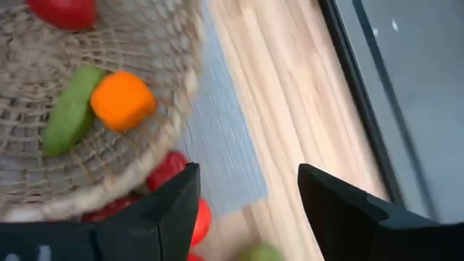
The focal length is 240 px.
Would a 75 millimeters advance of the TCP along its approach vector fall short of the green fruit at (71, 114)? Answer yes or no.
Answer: Yes.
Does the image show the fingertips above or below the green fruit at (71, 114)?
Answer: Below.
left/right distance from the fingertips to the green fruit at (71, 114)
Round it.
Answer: Left: 21 centimeters.
